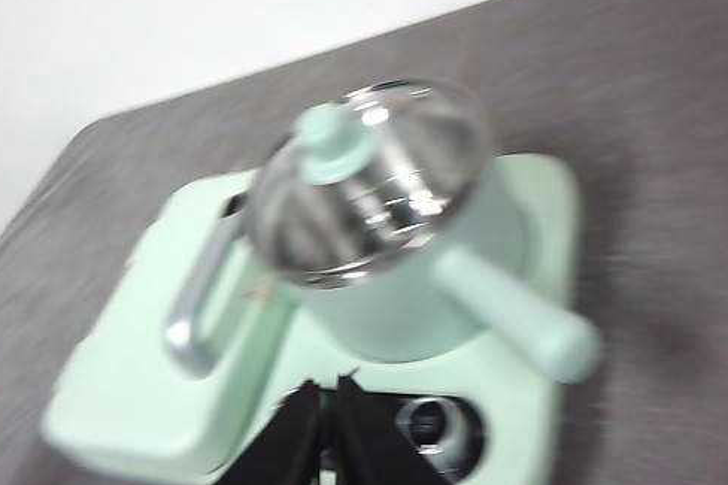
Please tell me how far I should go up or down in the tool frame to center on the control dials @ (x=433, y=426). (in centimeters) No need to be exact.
down 14
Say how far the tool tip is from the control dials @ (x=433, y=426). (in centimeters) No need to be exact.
23
